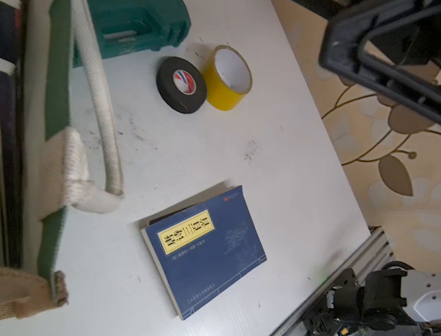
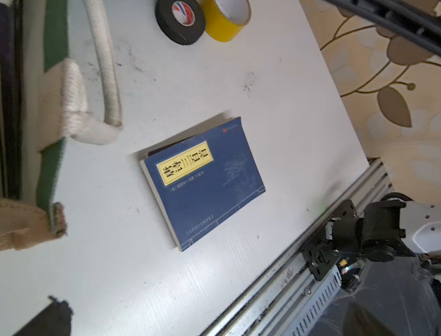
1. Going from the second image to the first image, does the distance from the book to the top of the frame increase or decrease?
increase
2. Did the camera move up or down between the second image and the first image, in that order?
up
